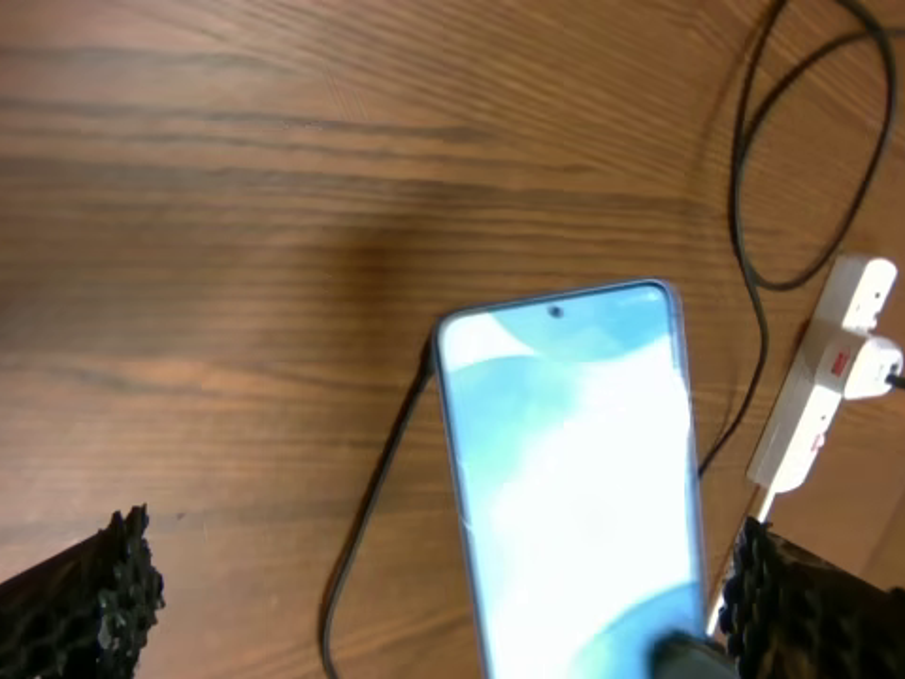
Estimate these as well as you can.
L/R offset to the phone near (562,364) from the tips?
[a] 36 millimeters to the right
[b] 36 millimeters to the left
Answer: [a] 36 millimeters to the right
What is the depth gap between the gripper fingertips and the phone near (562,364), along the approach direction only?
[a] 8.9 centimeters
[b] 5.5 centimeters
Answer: [a] 8.9 centimeters
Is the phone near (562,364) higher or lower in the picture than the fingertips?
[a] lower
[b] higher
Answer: [b] higher
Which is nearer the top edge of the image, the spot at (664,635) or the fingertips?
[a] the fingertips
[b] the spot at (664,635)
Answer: [a] the fingertips
